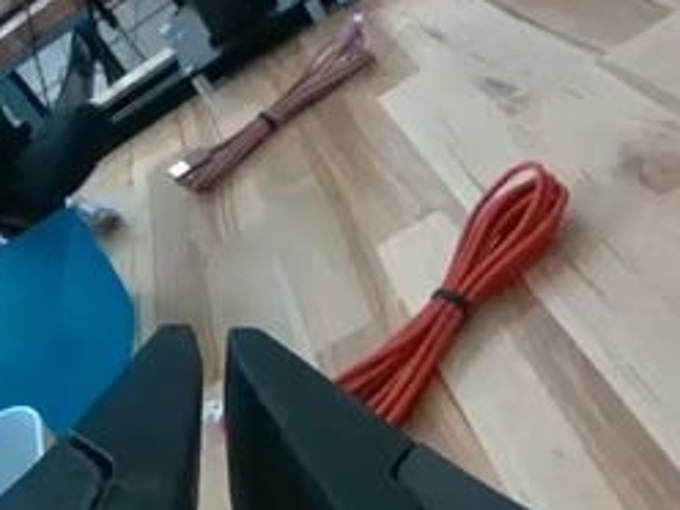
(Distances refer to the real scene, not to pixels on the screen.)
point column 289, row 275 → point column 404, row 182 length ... 76 mm
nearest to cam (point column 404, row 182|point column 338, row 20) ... point column 404, row 182
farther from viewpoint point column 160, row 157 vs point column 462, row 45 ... point column 160, row 157
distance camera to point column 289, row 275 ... 462 mm
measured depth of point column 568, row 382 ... 324 mm
